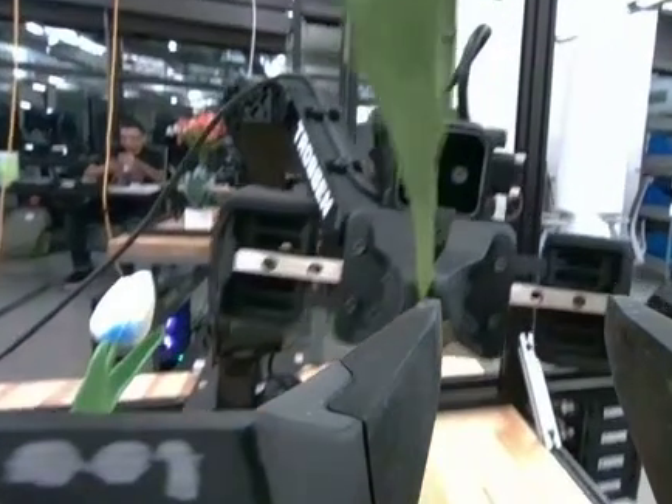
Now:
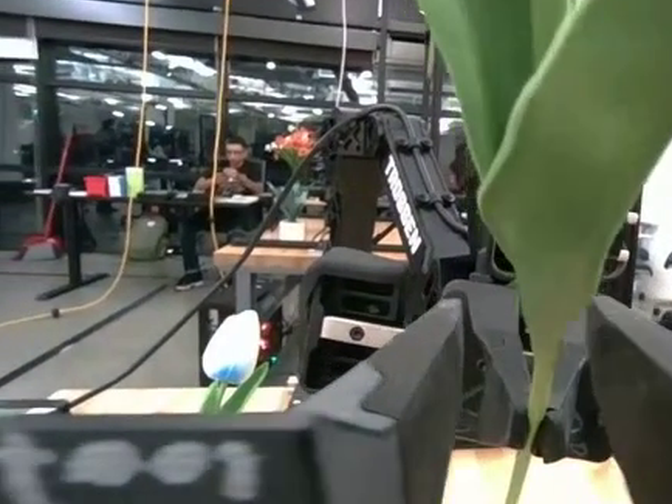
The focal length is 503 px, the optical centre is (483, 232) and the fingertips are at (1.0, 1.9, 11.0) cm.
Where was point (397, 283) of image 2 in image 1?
[307, 215]
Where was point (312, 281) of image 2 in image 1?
[222, 218]
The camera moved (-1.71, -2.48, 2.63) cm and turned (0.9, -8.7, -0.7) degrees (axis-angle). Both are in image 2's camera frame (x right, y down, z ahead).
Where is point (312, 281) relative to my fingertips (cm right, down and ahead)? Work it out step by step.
In image 1: (222, 218)
Lens distortion: small
Without the rotation = (222, 218) rotated by (-0.9, 8.7, 0.7) degrees = (313, 224)
Shift in y = 224 - 281 = -57 px
Pixels from centre = 224 - 232 = -8 px
Depth = (focal length × move down - pixels from centre × move ahead) / shift = (503 × (-2.48) - (-8) × 2.63) / (-57) = (-1247.44 - (-21.04)) / (-57) = -1226.4 / (-57) = 21.5 cm
Right of the camera = (x - centre x) × depth / focal length = (312 - 483) × 21.5 / 503 = -7.3 cm
Down from the camera = (y - centre y) × depth / focal length = (281 - 232) × 21.5 / 503 = 2.1 cm
From the fingertips = (right, down, depth) - fingertips = (-7.3, 2.1, 21.5) - (1.0, 1.9, 11.0) = (-8.3, 0.2, 10.5) cm
Between the fingers? no
